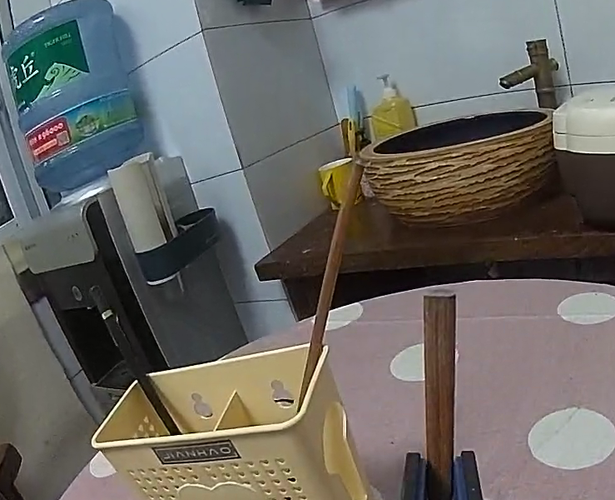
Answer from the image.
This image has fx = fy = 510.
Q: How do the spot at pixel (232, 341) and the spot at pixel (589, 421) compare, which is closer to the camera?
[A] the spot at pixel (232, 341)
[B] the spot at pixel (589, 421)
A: [B] the spot at pixel (589, 421)
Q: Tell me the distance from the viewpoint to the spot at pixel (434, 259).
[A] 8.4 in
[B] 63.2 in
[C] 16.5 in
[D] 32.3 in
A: [D] 32.3 in
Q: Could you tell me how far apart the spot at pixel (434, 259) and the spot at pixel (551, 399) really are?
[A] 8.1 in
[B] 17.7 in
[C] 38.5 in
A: [B] 17.7 in
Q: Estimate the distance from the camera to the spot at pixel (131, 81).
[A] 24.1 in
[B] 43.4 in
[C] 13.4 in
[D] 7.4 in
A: [B] 43.4 in
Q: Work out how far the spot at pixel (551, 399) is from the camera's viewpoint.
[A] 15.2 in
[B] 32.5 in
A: [A] 15.2 in
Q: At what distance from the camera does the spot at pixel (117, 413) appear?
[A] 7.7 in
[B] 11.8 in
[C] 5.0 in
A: [B] 11.8 in
